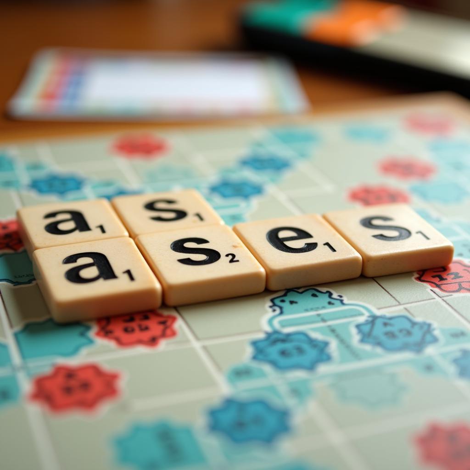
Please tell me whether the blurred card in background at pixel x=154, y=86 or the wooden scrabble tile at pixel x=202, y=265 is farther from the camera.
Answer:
The blurred card in background is further away.
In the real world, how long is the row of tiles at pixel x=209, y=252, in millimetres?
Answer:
It's about 71 mm long.
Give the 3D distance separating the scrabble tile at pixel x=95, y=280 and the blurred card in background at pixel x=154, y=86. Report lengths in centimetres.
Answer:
Close to 14 cm.
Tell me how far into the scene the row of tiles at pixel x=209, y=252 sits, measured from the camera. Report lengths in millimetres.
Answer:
I'd estimate 187 mm.
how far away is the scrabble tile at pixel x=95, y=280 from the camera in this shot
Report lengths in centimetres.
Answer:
Maybe 18 cm.
